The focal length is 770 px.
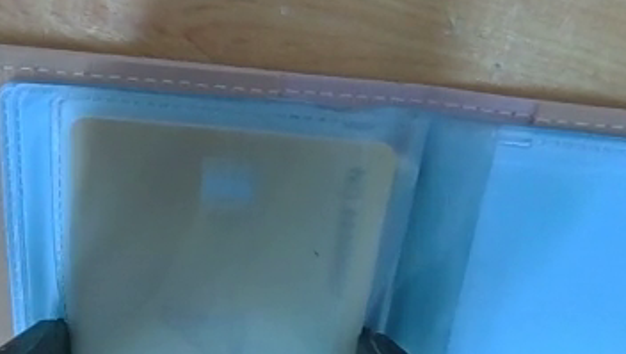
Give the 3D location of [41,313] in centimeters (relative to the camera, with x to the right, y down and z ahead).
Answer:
(-5.5, 2.8, 14.8)

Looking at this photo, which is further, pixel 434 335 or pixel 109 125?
pixel 434 335

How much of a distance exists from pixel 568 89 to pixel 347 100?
3.7 centimetres

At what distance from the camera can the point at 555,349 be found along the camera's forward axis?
14.5 cm

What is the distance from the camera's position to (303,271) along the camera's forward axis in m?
0.134

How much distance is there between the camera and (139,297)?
5.27 inches

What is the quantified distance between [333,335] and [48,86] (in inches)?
2.68

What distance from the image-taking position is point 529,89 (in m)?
0.134

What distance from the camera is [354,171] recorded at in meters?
0.128

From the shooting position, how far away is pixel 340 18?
13.0 centimetres

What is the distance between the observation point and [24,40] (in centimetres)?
13.2

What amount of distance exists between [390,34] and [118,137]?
4.8 centimetres

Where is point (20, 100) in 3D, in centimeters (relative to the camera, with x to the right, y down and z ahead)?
(-5.3, -1.4, 13.5)

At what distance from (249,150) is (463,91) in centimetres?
3.8

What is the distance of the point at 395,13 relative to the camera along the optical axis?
0.130 m

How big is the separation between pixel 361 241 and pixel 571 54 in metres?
0.046

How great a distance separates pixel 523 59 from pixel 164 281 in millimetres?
72

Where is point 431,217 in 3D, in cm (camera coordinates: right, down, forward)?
(2.1, 0.8, 13.8)

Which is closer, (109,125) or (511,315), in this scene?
(109,125)

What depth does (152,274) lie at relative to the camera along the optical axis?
132 millimetres
